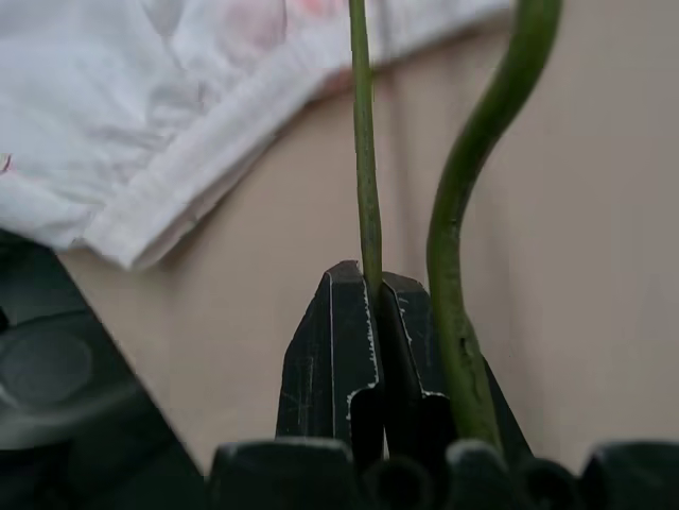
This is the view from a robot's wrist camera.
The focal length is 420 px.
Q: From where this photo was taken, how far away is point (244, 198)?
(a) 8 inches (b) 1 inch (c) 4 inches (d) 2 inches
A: (a) 8 inches
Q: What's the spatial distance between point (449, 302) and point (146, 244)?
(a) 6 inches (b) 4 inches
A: (a) 6 inches
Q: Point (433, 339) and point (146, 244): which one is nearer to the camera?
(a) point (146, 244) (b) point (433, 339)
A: (b) point (433, 339)
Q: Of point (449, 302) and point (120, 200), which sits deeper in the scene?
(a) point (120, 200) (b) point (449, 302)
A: (a) point (120, 200)
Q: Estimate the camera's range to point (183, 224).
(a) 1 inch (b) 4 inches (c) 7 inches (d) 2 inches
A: (c) 7 inches
